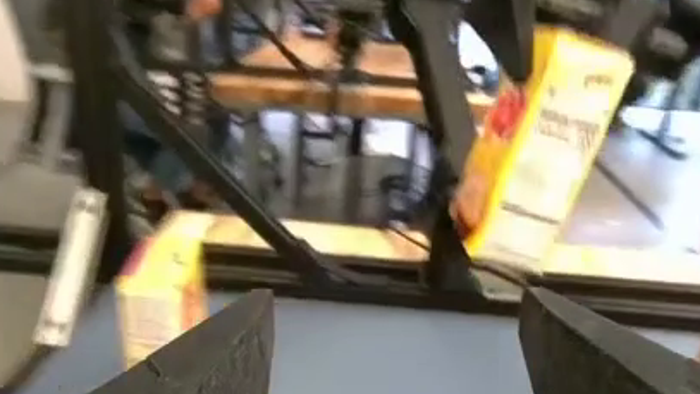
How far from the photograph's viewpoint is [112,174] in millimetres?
554

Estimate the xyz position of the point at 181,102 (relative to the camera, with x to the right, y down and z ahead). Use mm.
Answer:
(-499, -279, 1675)

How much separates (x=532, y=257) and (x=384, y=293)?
0.996ft

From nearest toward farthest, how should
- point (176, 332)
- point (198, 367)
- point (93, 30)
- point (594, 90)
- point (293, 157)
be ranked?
point (198, 367), point (594, 90), point (176, 332), point (93, 30), point (293, 157)

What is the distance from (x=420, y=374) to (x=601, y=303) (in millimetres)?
243

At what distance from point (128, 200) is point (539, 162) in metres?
0.434

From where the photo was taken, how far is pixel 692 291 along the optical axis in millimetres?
633

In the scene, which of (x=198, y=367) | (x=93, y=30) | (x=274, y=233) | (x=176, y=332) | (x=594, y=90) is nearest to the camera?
(x=198, y=367)

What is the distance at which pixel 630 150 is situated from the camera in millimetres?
4059

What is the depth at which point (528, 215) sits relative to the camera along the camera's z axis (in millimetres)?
297

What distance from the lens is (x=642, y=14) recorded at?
319 mm

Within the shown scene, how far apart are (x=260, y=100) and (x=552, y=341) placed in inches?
59.69

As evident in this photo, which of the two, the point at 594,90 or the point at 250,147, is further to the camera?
the point at 250,147

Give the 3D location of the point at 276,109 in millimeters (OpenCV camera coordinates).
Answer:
(-204, -240, 1560)

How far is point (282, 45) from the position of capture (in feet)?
5.810

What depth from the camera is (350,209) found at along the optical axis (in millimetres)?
2610

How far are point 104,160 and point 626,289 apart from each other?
0.582 meters

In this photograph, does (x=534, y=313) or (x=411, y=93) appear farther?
(x=411, y=93)

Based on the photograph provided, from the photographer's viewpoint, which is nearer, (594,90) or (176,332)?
(594,90)

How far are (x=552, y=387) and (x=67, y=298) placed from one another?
528 millimetres

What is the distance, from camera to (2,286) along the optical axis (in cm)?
58.9

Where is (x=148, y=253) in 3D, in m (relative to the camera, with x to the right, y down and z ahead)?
(-0.150, 0.043, 0.415)

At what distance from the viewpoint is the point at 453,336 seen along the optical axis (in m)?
0.555
